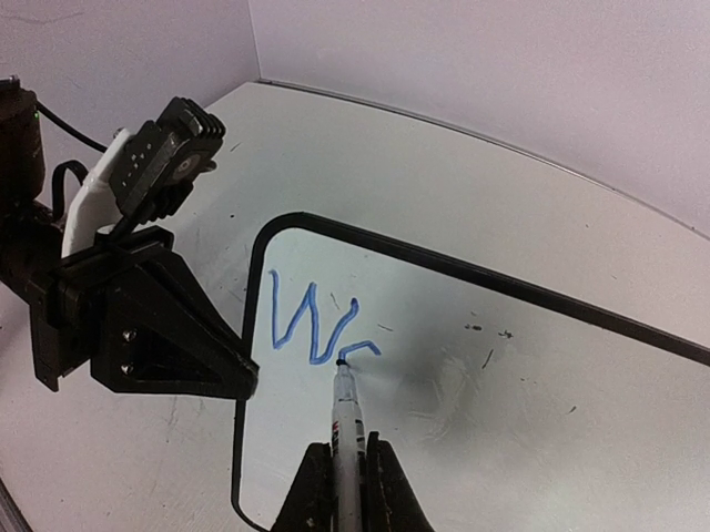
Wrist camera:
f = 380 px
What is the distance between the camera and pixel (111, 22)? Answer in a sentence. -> The distance from the camera to pixel (111, 22) comes out to 40.3 centimeters.
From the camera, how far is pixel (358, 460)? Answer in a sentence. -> The distance from the camera to pixel (358, 460) comes out to 8.4 centimeters.
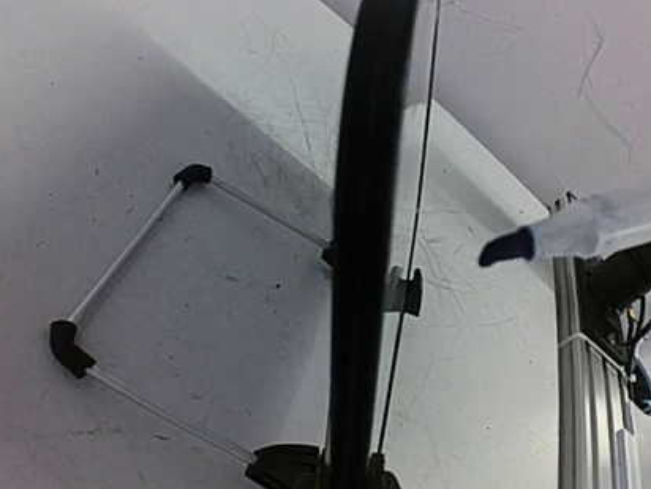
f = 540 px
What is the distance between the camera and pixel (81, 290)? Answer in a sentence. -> The distance from the camera to pixel (81, 290) comes out to 22.9 centimeters.
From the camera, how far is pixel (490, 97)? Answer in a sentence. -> The distance from the camera to pixel (490, 97) comes out to 67.8 centimeters.
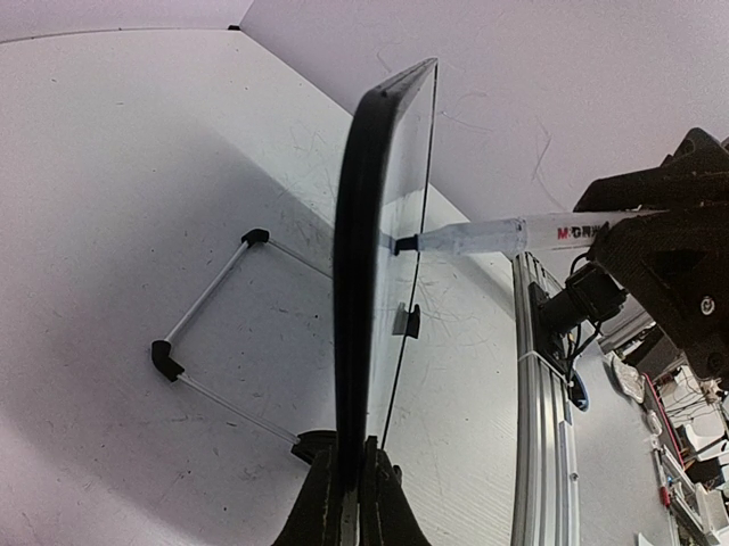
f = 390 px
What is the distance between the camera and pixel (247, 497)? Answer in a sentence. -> The distance from the camera to pixel (247, 497) comes out to 18.1 centimeters.
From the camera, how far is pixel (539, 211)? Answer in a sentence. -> The distance from the camera to pixel (539, 211) comes out to 67.3 centimeters.
